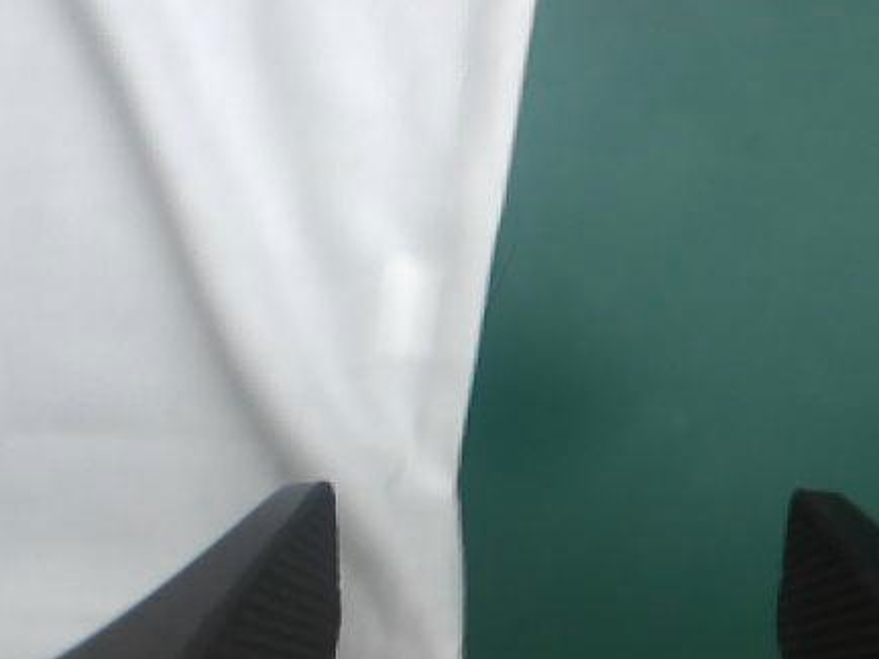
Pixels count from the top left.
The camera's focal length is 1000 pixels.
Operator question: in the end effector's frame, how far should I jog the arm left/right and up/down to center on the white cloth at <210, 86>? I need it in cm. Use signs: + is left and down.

7.3, -3.9

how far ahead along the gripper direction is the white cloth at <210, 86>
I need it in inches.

4.3

